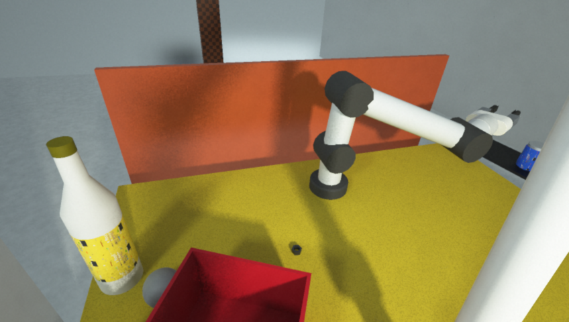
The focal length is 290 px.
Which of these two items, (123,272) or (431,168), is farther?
(431,168)

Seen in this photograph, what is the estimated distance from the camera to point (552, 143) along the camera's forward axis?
0.211m

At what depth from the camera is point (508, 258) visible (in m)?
0.247

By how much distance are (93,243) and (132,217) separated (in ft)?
0.801

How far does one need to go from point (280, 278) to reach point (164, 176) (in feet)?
2.178

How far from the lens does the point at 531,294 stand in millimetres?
247

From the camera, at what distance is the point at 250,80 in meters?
0.870

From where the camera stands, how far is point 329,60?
0.910 metres

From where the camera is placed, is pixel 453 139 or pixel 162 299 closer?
pixel 162 299

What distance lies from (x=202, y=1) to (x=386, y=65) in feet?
6.990

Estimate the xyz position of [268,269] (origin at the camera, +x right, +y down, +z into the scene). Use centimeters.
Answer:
(-2.5, 16.9, 44.9)

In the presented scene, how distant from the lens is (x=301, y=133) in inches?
40.51

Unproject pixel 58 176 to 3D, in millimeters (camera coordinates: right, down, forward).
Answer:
(-1761, 118, 2240)

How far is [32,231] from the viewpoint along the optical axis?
70.08 inches

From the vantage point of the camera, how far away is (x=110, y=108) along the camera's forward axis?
801mm

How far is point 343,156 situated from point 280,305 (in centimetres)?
36.0

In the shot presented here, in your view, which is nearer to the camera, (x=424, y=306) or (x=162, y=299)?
(x=162, y=299)

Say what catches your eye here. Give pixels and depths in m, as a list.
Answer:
- bottle (95, 222): 0.430 m
